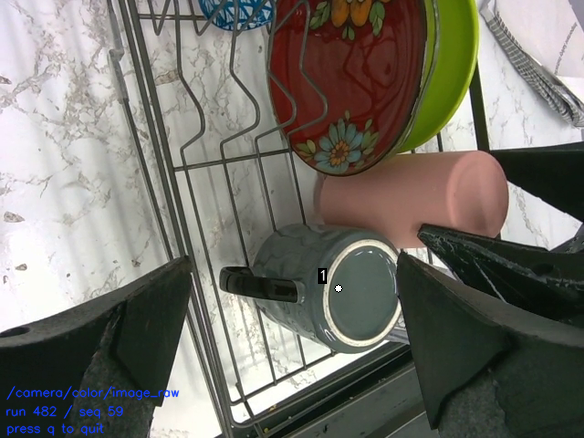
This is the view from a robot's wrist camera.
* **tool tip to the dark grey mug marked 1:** 3.3 in
